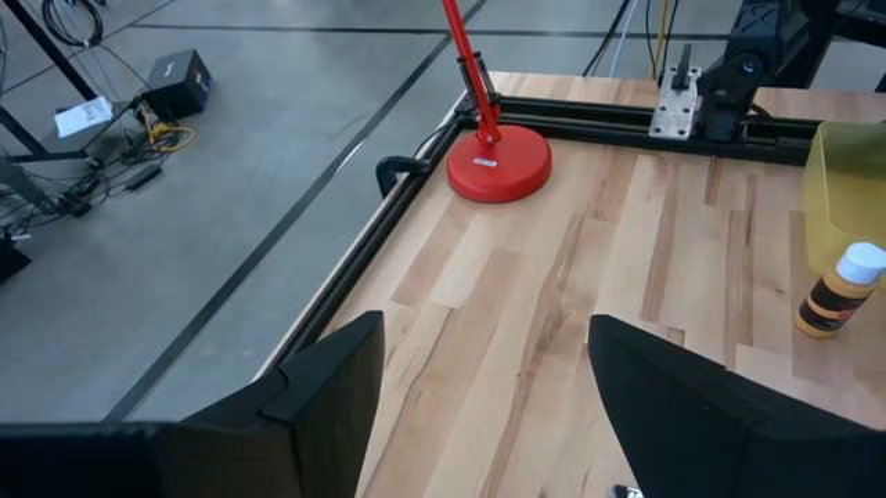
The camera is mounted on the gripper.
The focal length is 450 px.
the bottle forward separation from the jaw tips along the tool axis: 23.4 cm
the bottle lateral position vs fingertips: right: 31.2 cm
